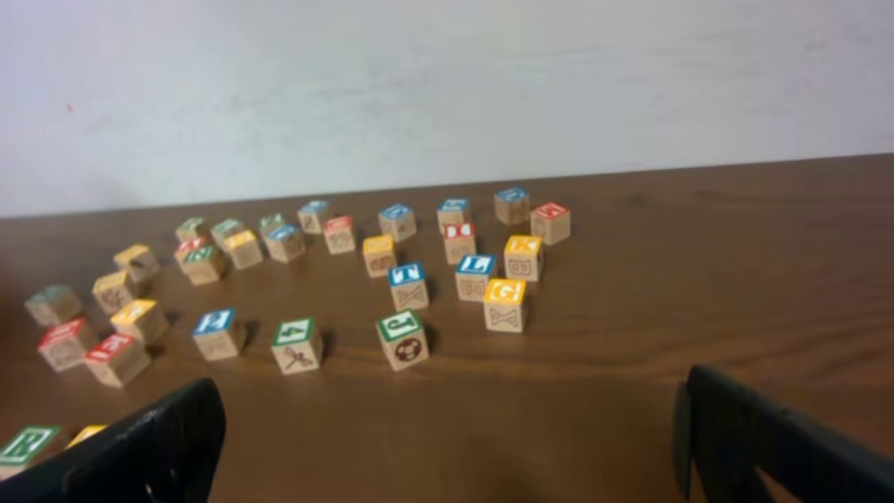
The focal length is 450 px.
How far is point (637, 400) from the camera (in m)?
0.288
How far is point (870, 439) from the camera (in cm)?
24.5
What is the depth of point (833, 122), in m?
0.517
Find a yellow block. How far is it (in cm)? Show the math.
Position in the image: (504, 292)
Endpoints: (486, 292), (524, 292)
Size in the image = 524 - 486 = 38 px
Actual size ~ 2.9 cm
Depth = focal length * actual size / size in the image = 450 * 2.9 / 38 = 34.3 cm
